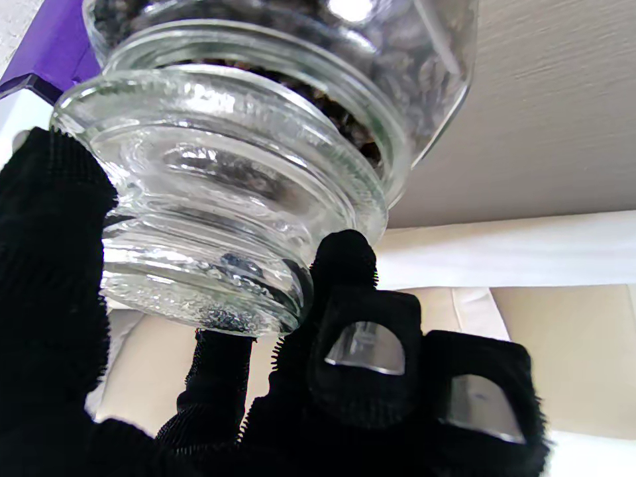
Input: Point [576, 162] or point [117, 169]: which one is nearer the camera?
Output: point [117, 169]
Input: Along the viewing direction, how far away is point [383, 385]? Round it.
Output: 0.07 m
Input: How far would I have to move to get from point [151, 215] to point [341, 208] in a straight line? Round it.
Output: 0.05 m
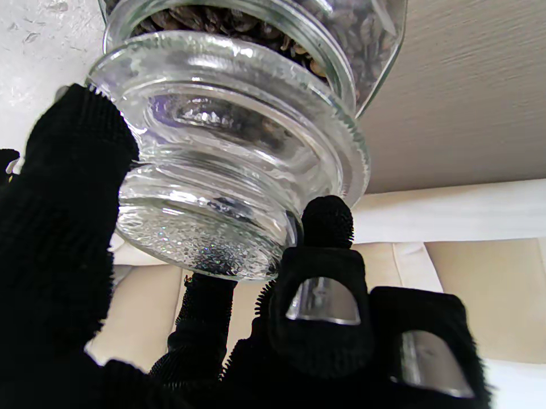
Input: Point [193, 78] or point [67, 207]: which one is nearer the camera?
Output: point [67, 207]
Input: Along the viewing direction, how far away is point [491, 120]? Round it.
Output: 0.29 m
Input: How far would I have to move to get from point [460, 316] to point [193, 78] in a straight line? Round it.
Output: 0.09 m
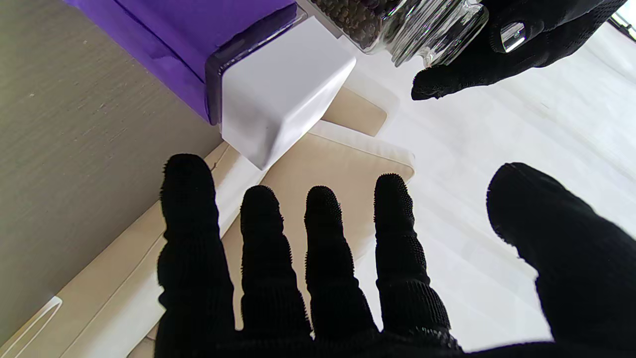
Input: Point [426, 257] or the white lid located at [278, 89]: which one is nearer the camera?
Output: the white lid located at [278, 89]
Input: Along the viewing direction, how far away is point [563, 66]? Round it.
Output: 0.62 m
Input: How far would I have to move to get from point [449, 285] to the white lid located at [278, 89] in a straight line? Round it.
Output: 0.45 m
